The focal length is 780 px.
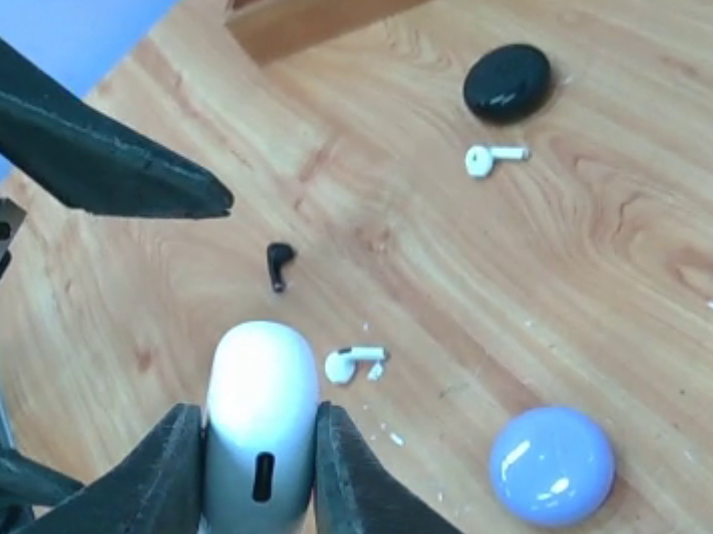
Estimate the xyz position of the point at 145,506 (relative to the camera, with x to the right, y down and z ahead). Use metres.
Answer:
(-0.025, 0.029, 0.091)

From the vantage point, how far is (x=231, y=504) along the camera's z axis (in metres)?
0.131

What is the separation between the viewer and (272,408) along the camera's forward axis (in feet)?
0.435

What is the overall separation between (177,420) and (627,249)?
28.9 cm

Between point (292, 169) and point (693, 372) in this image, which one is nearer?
point (693, 372)

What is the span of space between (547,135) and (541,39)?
0.245 ft

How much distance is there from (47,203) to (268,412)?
0.599 metres

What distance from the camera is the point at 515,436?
326 millimetres

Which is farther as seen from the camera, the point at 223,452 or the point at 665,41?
the point at 665,41

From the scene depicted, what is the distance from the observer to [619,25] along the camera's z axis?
44.9 centimetres

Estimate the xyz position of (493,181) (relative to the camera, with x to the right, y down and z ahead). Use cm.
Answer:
(7.3, -4.5, 43.4)

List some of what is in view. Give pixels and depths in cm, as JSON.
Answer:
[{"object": "black earbud", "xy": [278, 253], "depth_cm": 47.5}, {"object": "white round charging case", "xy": [262, 428], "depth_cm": 13.1}, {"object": "black case", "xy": [511, 81], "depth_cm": 43.9}]

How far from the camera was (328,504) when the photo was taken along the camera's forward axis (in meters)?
0.099

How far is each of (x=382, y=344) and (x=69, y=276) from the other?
0.299 m

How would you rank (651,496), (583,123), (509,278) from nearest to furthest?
1. (651,496)
2. (509,278)
3. (583,123)

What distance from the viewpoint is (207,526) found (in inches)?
5.33

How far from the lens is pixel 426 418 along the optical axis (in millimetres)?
374

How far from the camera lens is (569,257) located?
0.384 meters
